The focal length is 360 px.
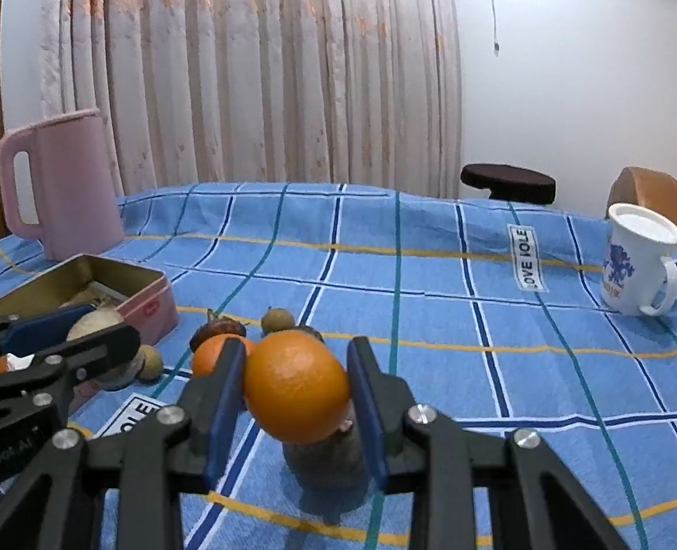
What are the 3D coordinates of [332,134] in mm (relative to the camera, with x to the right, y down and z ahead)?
(-15, -642, 1555)

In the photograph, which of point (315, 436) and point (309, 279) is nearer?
point (315, 436)

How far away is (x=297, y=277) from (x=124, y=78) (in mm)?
982

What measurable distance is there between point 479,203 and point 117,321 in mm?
419

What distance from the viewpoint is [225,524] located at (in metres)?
0.137

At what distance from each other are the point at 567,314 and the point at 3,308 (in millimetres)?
551

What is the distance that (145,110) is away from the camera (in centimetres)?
92.6

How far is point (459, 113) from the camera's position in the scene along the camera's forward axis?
7.444 ft

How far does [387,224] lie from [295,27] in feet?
4.155

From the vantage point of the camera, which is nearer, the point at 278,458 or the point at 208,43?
the point at 278,458

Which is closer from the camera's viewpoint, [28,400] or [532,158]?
[28,400]

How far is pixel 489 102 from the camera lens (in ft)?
7.202

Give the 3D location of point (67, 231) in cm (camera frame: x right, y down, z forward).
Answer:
(-38.4, -5.9, 40.1)

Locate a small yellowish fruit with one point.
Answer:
(151,362)

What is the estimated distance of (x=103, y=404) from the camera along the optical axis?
19.8cm

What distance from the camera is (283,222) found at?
456mm

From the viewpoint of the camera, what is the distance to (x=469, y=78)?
2.186m

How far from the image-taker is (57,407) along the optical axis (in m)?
0.078
